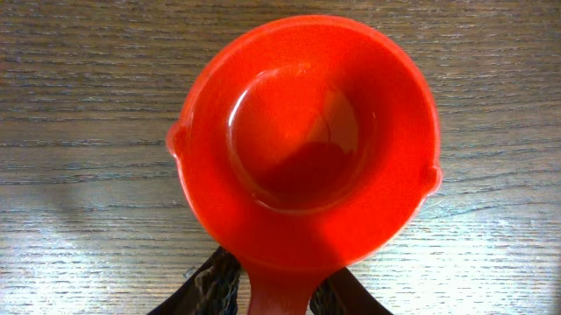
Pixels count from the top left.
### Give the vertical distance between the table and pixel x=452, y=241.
0.0 cm

